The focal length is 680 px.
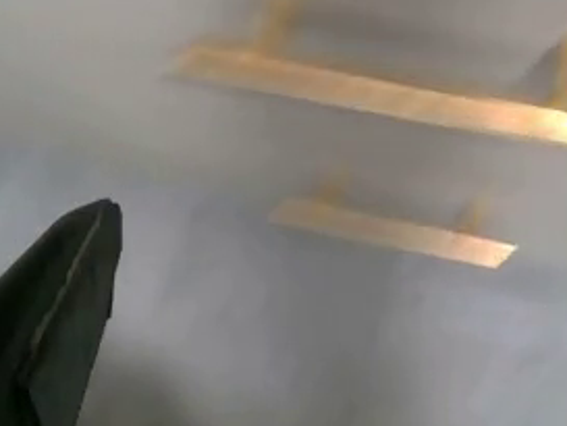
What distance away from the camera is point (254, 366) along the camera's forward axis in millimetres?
594

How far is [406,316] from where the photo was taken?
1.882ft

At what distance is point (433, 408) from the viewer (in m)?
0.56

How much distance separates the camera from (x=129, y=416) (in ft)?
2.01

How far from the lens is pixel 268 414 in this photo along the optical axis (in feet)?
1.94

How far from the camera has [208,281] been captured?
606 millimetres

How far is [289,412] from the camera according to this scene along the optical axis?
588 mm

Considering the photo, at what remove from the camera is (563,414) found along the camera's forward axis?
543mm
